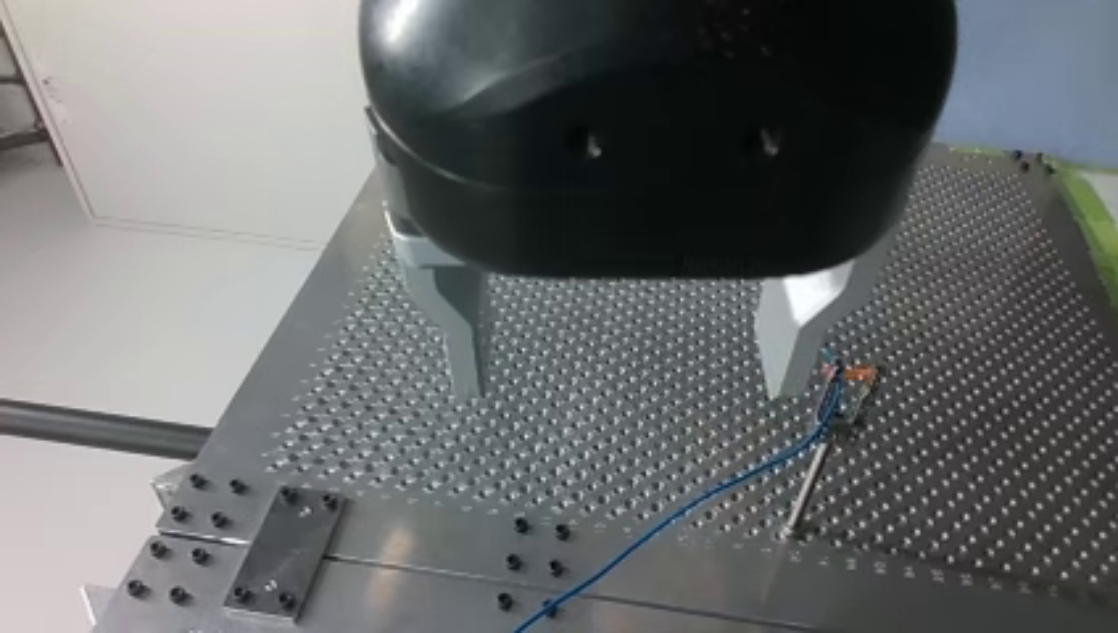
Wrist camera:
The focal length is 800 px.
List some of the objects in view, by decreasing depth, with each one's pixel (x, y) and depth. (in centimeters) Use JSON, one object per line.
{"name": "thin metal rod", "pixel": [27, 420], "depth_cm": 67.0}
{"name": "thin metal rod", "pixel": [821, 454], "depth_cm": 53.0}

